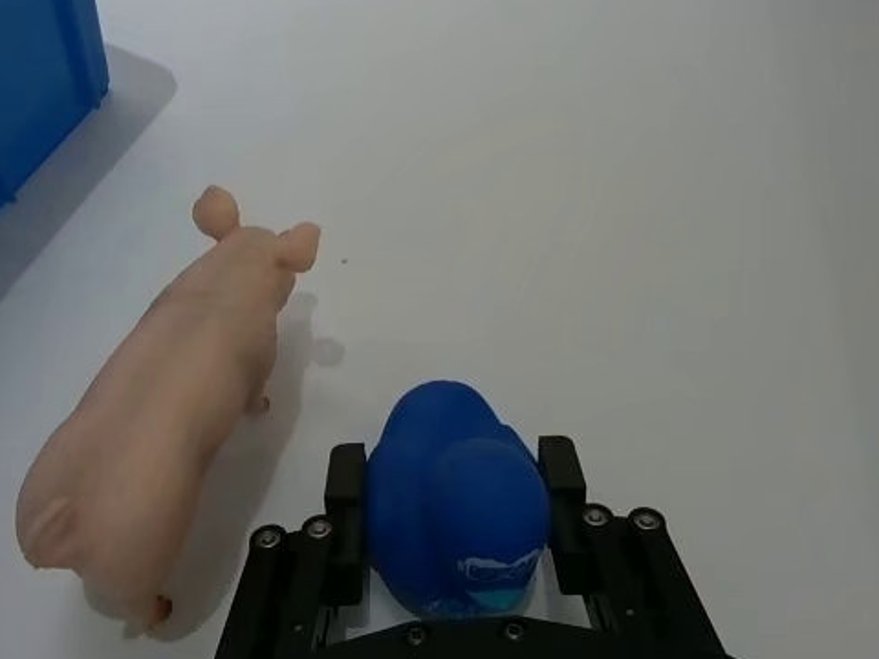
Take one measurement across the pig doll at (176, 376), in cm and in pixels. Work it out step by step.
Physical size ≈ 7.9 cm
Opposite edges: (82, 577), (248, 226)
Size in pixels = √((248 − 82)² + (577 − 226)²) = 388 px
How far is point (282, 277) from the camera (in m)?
0.16
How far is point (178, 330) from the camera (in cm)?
14.2
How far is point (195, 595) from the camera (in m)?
0.16
